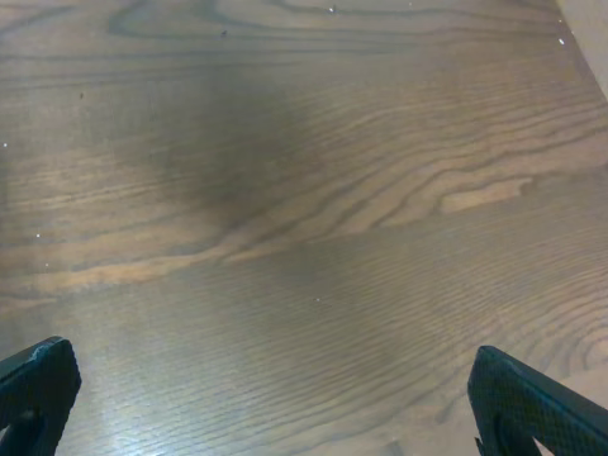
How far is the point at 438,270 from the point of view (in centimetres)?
40.6

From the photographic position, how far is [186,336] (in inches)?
13.02

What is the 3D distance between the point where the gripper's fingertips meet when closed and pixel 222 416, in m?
0.260

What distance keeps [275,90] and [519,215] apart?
0.286 metres

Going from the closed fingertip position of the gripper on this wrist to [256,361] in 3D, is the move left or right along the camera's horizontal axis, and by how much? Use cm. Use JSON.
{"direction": "left", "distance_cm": 3.1}

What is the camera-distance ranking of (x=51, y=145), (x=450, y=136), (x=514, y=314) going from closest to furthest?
(x=51, y=145), (x=514, y=314), (x=450, y=136)

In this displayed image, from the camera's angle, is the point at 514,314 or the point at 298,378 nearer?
the point at 298,378

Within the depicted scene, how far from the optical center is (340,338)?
36.3 centimetres

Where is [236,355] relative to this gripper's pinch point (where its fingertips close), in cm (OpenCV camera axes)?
(-4.8, 7.1, 24.2)

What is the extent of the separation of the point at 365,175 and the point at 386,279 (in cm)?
10.4

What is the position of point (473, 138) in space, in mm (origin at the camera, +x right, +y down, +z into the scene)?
(182, -97, 462)

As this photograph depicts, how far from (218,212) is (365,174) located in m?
0.151

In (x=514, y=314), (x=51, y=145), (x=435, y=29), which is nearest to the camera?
(x=51, y=145)

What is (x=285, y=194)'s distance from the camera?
388mm

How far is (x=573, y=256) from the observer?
451mm

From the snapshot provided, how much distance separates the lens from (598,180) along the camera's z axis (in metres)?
0.490

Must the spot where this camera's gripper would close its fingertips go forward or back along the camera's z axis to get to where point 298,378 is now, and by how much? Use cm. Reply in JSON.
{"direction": "forward", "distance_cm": 25.0}

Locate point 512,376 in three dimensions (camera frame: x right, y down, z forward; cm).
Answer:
(4.0, 2.8, 8.2)

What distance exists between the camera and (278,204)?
15.08 inches

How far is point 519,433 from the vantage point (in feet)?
0.277

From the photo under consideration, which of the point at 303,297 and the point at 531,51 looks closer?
the point at 303,297

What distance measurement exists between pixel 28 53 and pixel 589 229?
59.8 centimetres

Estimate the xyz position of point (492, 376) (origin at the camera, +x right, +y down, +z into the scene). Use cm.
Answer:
(3.9, 3.1, 8.9)

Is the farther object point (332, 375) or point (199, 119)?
point (199, 119)

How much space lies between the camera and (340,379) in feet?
1.159

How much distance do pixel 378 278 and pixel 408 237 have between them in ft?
0.174

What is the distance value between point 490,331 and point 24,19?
21.10 inches
